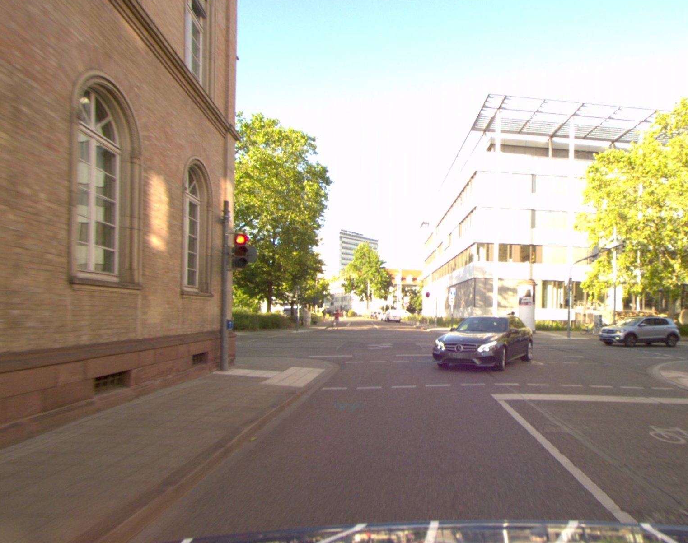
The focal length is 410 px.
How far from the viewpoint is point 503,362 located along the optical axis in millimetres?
9888

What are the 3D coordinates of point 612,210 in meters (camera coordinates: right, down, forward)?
(18.80, -4.45, 25.91)

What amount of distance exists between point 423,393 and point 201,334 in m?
4.88

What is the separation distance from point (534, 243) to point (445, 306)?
70.4 ft

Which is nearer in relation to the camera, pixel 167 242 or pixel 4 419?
pixel 4 419

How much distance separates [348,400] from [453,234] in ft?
165

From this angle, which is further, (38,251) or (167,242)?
(167,242)

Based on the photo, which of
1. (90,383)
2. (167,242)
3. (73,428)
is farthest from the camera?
(167,242)

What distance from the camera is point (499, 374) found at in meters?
9.80

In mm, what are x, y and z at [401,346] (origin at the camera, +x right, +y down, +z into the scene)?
(2736, 3376, 18114)

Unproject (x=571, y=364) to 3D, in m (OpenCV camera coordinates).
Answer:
(7.35, 2.95, 11.78)

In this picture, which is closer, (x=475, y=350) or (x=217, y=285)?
(x=475, y=350)

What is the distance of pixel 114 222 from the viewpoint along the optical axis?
7.30m

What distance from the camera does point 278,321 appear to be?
33302mm

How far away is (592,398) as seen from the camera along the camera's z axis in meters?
7.02

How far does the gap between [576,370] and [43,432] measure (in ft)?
37.0

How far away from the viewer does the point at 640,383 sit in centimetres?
846

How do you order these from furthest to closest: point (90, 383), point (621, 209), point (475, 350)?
1. point (621, 209)
2. point (475, 350)
3. point (90, 383)

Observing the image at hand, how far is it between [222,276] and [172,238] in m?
1.86

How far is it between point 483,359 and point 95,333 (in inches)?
305

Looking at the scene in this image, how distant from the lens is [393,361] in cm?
1304

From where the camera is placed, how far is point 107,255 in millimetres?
7192

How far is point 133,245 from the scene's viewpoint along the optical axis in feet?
24.4
